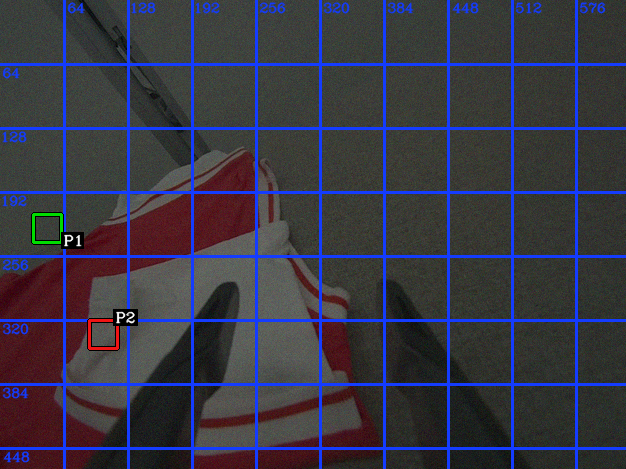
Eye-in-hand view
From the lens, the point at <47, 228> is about 72.6 centimeters away.
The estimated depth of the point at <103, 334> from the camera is 17.1 centimeters.
